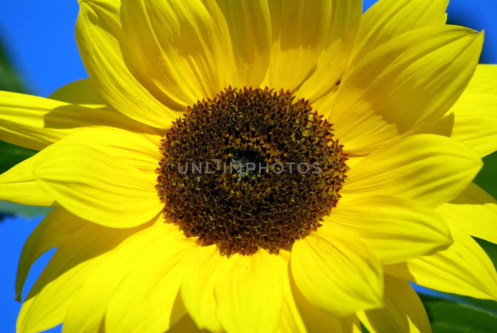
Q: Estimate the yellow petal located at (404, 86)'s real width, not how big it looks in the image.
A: 3.3 cm
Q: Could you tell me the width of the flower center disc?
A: 7.9 cm
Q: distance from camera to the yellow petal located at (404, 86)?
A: 23.2 cm
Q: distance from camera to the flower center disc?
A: 26.3 cm
